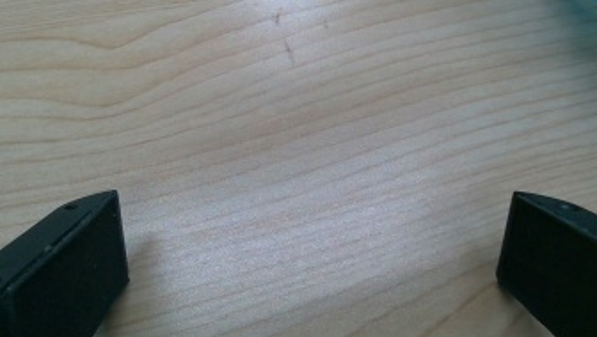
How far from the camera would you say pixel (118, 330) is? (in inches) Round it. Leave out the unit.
5
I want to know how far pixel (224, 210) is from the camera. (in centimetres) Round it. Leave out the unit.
13
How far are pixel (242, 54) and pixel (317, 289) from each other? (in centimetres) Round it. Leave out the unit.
10
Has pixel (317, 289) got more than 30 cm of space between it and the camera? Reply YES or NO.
NO
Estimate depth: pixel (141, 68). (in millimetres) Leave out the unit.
154
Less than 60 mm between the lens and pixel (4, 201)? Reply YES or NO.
NO
